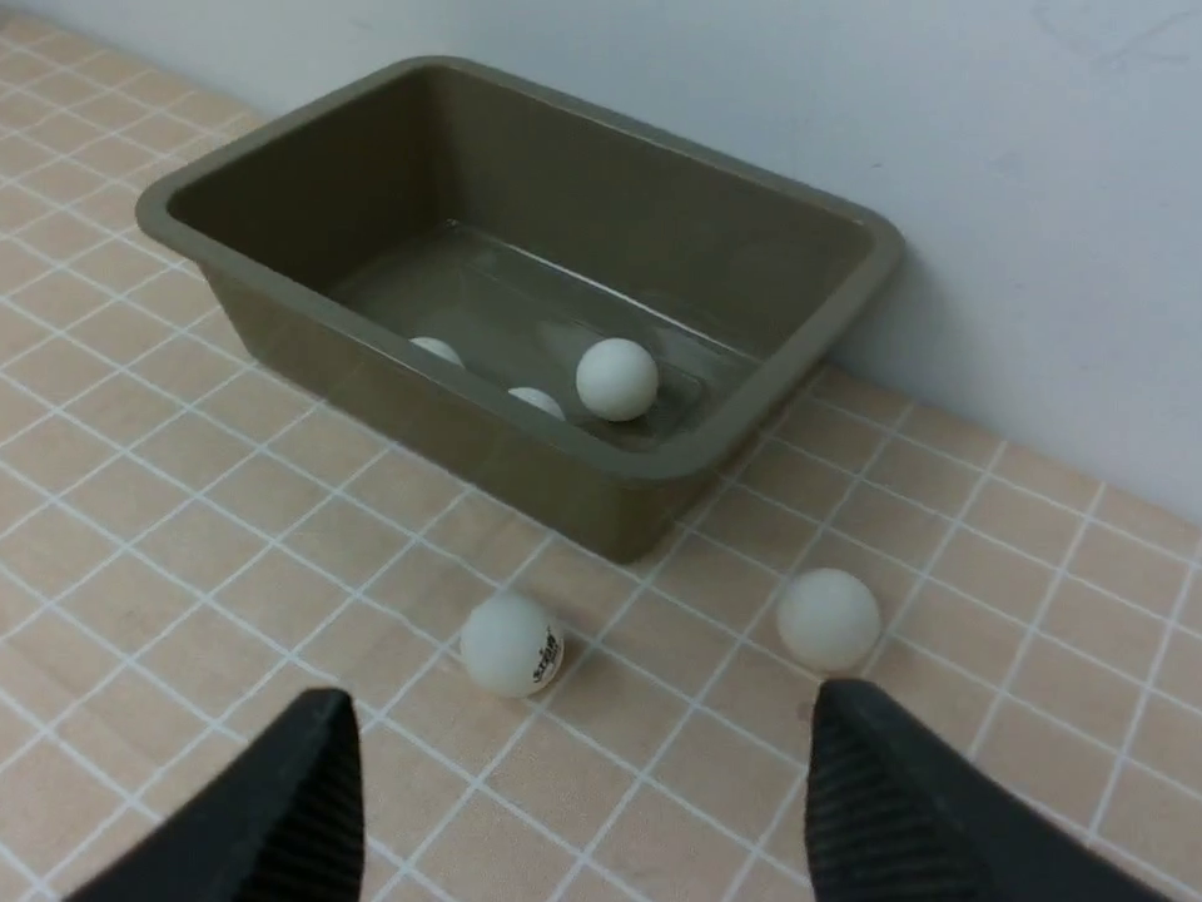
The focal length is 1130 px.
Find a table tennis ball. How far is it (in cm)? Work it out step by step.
Location: (513, 647)
Edges: (465, 623), (556, 669)
Size in pixels = √((556 - 465)² + (669 - 623)²) = 102 px
Real size ≈ 3.9 cm
Depth = focal length · real size / size in pixels = 1130 · 3.9 / 102 = 43.2 cm
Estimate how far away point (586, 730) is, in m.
0.44
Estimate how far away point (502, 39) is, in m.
0.63
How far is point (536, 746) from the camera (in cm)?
43.2
